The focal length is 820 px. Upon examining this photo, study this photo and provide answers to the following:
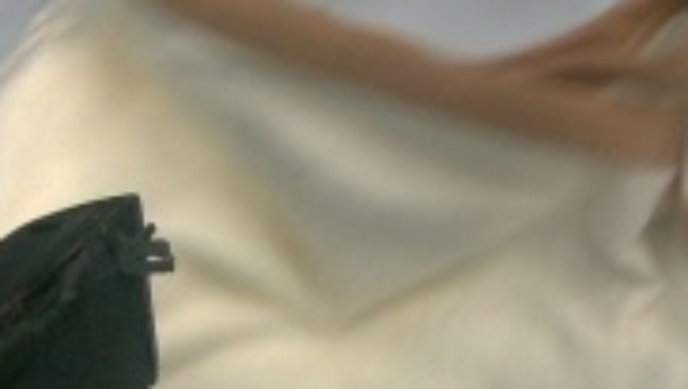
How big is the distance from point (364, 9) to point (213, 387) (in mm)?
119

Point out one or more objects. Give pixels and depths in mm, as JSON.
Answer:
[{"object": "cream garment", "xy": [406, 266], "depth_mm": 182}]

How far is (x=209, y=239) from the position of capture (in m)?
0.19

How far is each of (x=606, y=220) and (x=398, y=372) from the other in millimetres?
55

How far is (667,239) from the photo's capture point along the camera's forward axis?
16.3 centimetres

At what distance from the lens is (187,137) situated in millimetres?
201

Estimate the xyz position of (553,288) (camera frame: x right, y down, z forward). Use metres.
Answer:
(0.045, 0.020, 0.171)

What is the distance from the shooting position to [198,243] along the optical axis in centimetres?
19.3

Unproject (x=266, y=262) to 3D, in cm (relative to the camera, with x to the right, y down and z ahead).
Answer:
(-1.7, 1.6, 19.2)

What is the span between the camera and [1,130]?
210mm

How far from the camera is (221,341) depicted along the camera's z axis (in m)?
0.19

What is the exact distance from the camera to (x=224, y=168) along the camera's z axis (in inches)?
7.71

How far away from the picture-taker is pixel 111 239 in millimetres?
86
